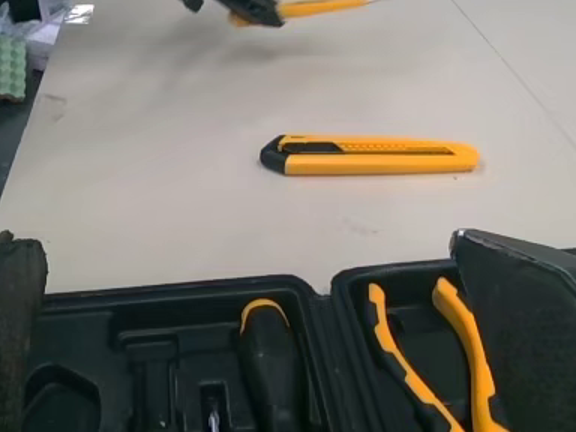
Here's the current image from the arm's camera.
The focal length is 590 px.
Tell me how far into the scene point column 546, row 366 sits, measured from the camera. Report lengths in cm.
7.9
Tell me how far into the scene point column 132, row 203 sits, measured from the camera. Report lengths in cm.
35.9
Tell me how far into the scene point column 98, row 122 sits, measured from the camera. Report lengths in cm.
42.0
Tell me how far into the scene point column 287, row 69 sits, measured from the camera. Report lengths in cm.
47.8
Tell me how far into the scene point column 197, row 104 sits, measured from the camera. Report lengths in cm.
43.8
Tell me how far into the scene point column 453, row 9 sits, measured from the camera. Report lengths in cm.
57.7
